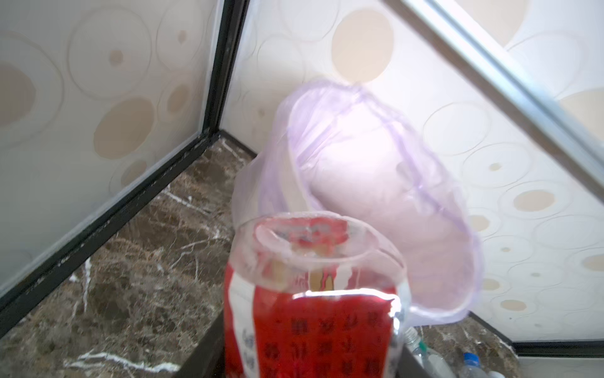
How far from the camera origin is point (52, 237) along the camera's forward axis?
309 mm

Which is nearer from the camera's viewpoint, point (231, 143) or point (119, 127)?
point (119, 127)

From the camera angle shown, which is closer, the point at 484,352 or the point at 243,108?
the point at 243,108

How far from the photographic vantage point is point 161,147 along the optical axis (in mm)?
447

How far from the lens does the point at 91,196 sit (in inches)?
13.31

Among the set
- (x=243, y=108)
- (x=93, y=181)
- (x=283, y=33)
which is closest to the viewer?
(x=93, y=181)

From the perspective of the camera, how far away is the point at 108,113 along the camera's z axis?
281 millimetres

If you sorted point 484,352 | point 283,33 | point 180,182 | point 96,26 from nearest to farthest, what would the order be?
point 96,26 → point 283,33 → point 180,182 → point 484,352

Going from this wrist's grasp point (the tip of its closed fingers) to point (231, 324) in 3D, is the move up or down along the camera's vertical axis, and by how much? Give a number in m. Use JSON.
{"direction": "up", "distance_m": 0.016}

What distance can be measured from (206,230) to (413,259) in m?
0.36

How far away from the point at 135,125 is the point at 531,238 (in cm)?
83.0

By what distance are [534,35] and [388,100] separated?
0.633 feet

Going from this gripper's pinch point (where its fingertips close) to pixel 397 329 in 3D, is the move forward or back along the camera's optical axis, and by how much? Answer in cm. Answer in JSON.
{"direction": "back", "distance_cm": 3.5}

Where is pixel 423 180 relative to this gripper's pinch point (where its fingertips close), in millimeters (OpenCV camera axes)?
(190, -63, 228)

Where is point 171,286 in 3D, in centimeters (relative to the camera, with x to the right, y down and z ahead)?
(-20.5, 14.6, 33.8)

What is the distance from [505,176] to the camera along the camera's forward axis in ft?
1.36

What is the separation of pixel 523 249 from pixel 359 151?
1.620 feet

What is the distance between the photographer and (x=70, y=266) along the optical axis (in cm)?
29.9

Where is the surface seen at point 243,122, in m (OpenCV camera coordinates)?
(-0.143, -0.160, 0.542)

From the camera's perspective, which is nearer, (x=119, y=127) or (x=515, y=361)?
(x=119, y=127)

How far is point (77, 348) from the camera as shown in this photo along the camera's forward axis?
0.864ft

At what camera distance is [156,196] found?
394mm

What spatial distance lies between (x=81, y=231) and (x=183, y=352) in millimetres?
258

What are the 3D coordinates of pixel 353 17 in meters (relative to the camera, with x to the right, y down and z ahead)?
(0.086, -0.258, 0.339)

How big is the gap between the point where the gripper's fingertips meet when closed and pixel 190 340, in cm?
32.1

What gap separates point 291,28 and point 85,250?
0.47 metres

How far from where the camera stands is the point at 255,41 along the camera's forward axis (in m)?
0.41
